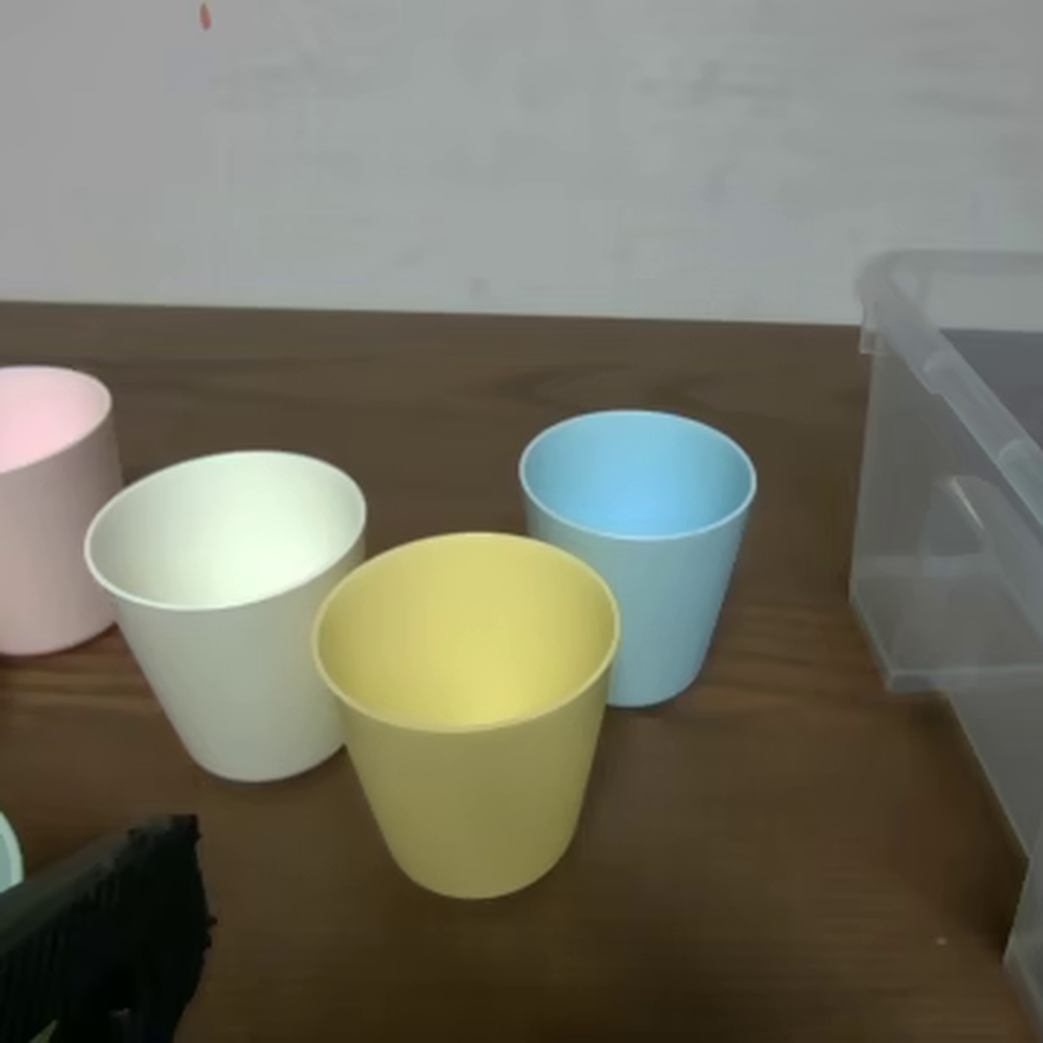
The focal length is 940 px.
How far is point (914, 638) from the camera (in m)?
0.341
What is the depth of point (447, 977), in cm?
25.1
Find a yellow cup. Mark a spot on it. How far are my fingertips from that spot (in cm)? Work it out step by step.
Where the fingertips would meet: pixel (625, 856), depth: about 9.5 cm
Yellow cup: pixel (465, 633), depth: about 28.0 cm
Ahead = object depth - fingertip depth = 28.0 - 9.5 = 18.5 cm
Right of the fingertips: about -5.0 cm
Down from the fingertips: about -0.1 cm
Distance = sqrt(ahead^2 + right^2 + down^2) = sqrt(18.5^2 + (-5.0)^2 + (-0.1)^2) = 19.2 cm
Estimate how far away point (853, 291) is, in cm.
60.0
